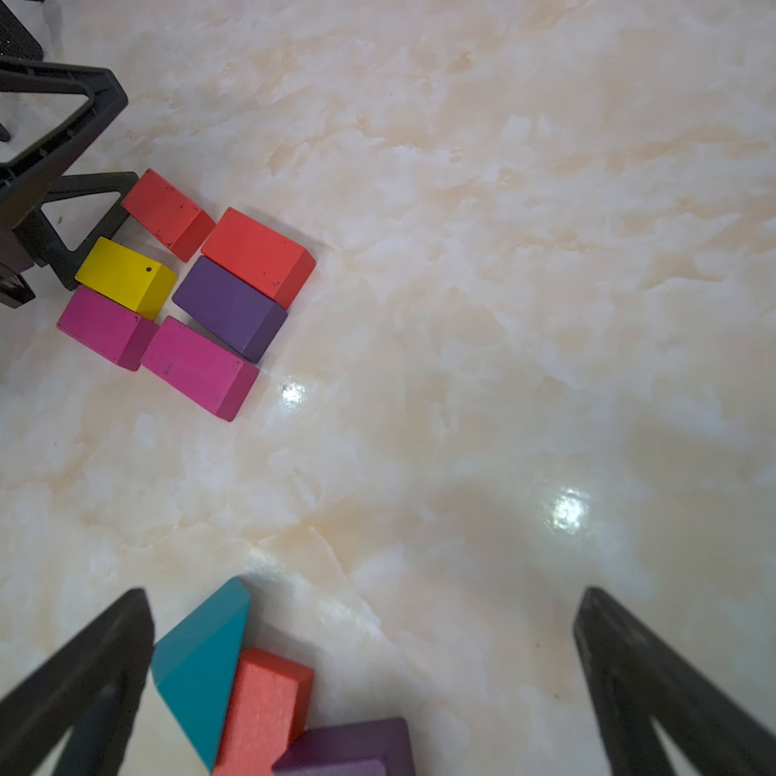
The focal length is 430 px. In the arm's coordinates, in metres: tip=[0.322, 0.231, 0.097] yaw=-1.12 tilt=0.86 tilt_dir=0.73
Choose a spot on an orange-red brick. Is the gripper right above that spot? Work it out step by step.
Orange-red brick: at (262, 704)
Where the gripper would land: (430, 587)
Error right in the image ≈ -0.063 m
Error up in the image ≈ -0.039 m
Image right, in the arm's axes = (cos(yaw), sin(yaw)) = (cos(-1.12), sin(-1.12)) = (0.436, -0.900)
Image up, in the arm's axes = (-sin(yaw), cos(yaw)) = (0.900, 0.436)
Move = error right * image right + error up * image up = -0.063 * (0.436, -0.900) + (-0.039) * (0.900, 0.436) = (-0.063, 0.040) m
Goal = tip + move = (0.322, 0.231) + (-0.063, 0.040) = (0.259, 0.271) m
Distance to move = sqrt((-0.063)^2 + 0.040^2) = 0.075 m
Lined up (within 0.02 m)? 0.075 >= 0.02, so no
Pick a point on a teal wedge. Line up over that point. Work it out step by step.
Teal wedge: at (200, 655)
Where the gripper would land: (430, 587)
Error right in the image ≈ -0.082 m
Error up in the image ≈ -0.023 m
Image right, in the arm's axes = (cos(yaw), sin(yaw)) = (cos(-1.12), sin(-1.12)) = (0.436, -0.900)
Image up, in the arm's axes = (-sin(yaw), cos(yaw)) = (0.900, 0.436)
Move = error right * image right + error up * image up = -0.082 * (0.436, -0.900) + (-0.023) * (0.900, 0.436) = (-0.056, 0.064) m
Goal = tip + move = (0.322, 0.231) + (-0.056, 0.064) = (0.266, 0.295) m
Distance to move = sqrt((-0.056)^2 + 0.064^2) = 0.085 m
Lined up before the move (within 0.02 m)? 0.085 >= 0.02, so no
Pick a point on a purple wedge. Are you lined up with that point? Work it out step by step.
Purple wedge: at (348, 748)
Where the gripper would land: (430, 587)
Error right in the image ≈ -0.027 m
Error up in the image ≈ -0.046 m
Image right, in the arm's axes = (cos(yaw), sin(yaw)) = (cos(-1.12), sin(-1.12)) = (0.436, -0.900)
Image up, in the arm's axes = (-sin(yaw), cos(yaw)) = (0.900, 0.436)
Move = error right * image right + error up * image up = -0.027 * (0.436, -0.900) + (-0.046) * (0.900, 0.436) = (-0.053, 0.004) m
Goal = tip + move = (0.322, 0.231) + (-0.053, 0.004) = (0.269, 0.235) m
Distance to move = sqrt((-0.053)^2 + 0.004^2) = 0.053 m
Lined up (within 0.02 m)? 0.053 >= 0.02, so no
